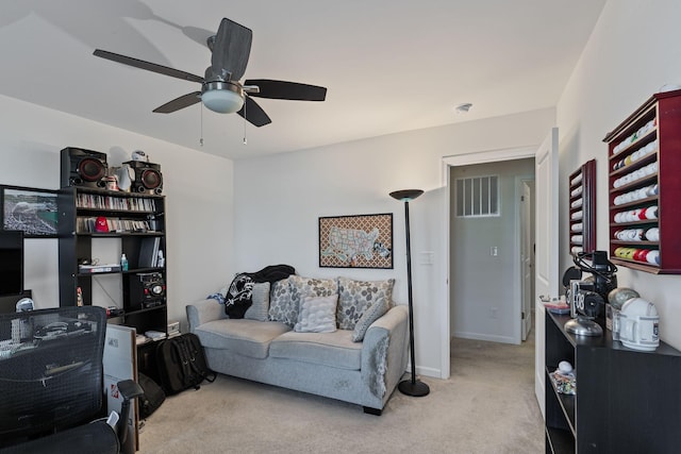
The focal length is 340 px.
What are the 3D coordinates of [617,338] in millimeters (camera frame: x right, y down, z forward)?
(957, 386, 1159)

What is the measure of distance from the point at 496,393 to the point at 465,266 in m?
1.81

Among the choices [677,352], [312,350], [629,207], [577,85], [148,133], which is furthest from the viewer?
[148,133]

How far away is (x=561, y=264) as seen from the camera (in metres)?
2.47

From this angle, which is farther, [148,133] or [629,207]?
[148,133]

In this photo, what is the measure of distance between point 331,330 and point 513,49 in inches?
99.7

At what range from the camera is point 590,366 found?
3.58 ft

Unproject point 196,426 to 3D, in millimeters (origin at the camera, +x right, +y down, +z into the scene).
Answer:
(-1054, 1463, 2455)

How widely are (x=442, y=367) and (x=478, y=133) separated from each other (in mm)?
2230

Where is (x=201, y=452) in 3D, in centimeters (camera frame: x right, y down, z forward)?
(-90, 146, 217)

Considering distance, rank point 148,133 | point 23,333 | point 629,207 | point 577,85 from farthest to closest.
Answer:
point 148,133 → point 577,85 → point 23,333 → point 629,207

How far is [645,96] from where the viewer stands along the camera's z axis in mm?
1230

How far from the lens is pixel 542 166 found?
8.41 feet

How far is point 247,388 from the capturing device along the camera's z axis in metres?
3.08

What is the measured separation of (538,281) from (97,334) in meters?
3.05

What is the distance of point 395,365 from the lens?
113 inches

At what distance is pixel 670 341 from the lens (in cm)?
109

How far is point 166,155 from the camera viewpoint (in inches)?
142

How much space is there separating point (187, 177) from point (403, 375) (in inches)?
125

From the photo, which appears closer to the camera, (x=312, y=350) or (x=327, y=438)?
(x=327, y=438)

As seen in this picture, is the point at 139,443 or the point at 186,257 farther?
the point at 186,257

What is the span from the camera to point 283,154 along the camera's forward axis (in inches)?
163

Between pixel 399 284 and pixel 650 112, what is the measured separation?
2.57 meters
